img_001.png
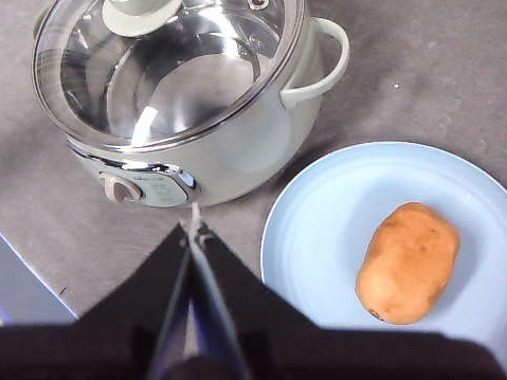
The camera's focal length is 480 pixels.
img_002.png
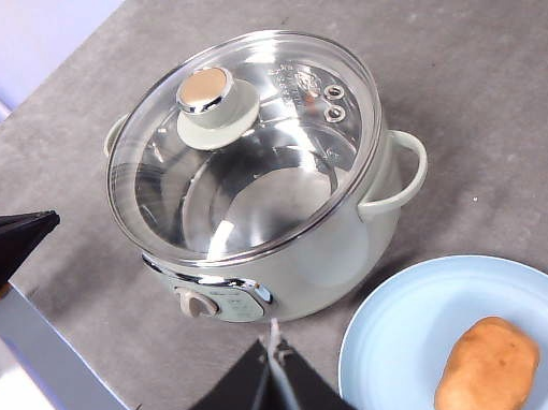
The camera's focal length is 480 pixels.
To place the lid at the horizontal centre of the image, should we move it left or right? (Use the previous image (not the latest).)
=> right
